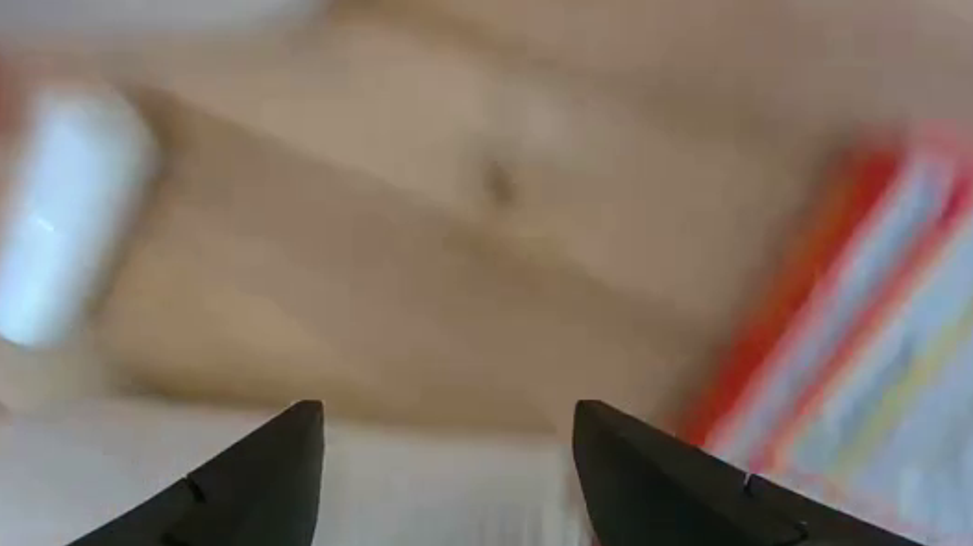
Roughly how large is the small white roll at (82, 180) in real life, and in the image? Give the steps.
Physical size ≈ 7.8 cm
Edge pixels: (36, 345), (109, 89)
Size in pixels = √((109 − 36)² + (345 − 89)²) = 266 px
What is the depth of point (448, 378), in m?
0.153
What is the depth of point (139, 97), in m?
0.157
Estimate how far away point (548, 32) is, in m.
0.117
